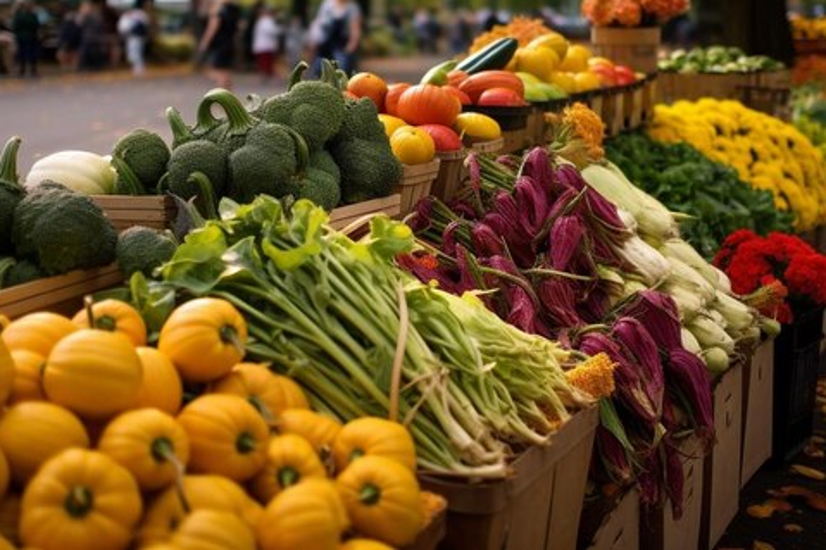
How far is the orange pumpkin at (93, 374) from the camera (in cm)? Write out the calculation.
Opposite edges: (42, 373), (143, 374)
True size ≈ 19.1 cm
Size in the image = sqrt((143 - 42)^2 + (374 - 373)^2) = 101 px
Focal length ≈ 1150 px
Depth = focal length * true size / size in the image = 1150 * 19.1 / 101 = 217.5 cm
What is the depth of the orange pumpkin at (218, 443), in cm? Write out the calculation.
Opposite edges: (181, 425), (268, 425)
True size ≈ 17.0 cm
Size in the image = 268 - 181 = 87 px
Depth = focal length * true size / size in the image = 1150 * 17.0 / 87 = 224.7 cm
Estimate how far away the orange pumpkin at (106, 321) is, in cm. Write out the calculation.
Opposite edges: (73, 317), (147, 341)
True size ≈ 17.0 cm
Size in the image = sqrt((147 - 73)^2 + (341 - 317)^2) = 78 px
Depth = focal length * true size / size in the image = 1150 * 17.0 / 78 = 250.6 cm
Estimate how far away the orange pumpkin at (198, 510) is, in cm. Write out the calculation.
Opposite edges: (145, 513), (261, 512)
True size ≈ 21.0 cm
Size in the image = sqrt((261 - 145)^2 + (513 - 512)^2) = 116 px
Depth = focal length * true size / size in the image = 1150 * 21.0 / 116 = 208.2 cm
